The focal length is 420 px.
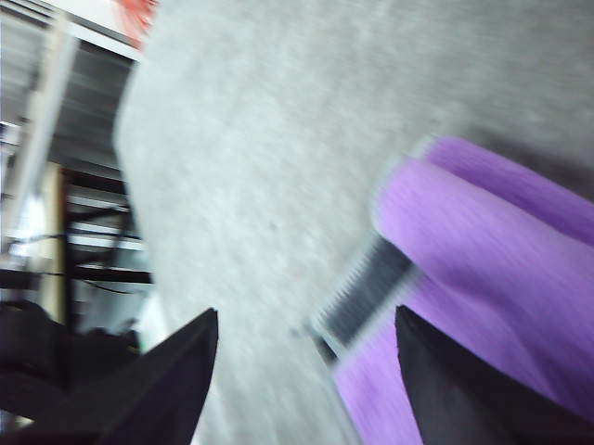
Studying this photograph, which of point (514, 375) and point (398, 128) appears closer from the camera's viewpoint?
point (514, 375)

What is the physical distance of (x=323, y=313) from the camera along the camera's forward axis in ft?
0.634

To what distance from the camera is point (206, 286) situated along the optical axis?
12.39 inches

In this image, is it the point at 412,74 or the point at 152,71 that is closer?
the point at 412,74

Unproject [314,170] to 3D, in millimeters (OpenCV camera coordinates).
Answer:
(5, -29, 235)

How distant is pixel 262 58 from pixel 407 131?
162 mm

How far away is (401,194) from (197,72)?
324mm

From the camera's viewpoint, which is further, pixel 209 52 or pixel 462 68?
pixel 209 52

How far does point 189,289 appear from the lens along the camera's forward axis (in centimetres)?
33.7

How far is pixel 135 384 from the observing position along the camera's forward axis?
0.082 metres

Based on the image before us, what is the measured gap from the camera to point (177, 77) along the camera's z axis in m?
0.448

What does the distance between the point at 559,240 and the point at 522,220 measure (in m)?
0.010

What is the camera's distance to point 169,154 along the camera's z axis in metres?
0.429

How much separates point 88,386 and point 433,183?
353 millimetres

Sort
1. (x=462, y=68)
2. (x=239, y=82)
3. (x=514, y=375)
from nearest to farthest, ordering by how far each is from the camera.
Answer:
(x=514, y=375) < (x=462, y=68) < (x=239, y=82)

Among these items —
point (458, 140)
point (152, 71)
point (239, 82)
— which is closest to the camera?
point (458, 140)

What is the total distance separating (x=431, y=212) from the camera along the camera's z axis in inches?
5.20

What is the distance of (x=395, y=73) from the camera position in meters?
0.199

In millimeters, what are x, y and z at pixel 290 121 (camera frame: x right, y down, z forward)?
(-9, -62, 263)

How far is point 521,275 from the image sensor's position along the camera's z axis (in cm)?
11.2

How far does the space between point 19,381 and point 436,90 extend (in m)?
0.362

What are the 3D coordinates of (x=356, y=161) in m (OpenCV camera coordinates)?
(0.026, -0.030, 0.209)

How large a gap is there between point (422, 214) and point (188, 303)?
0.247m
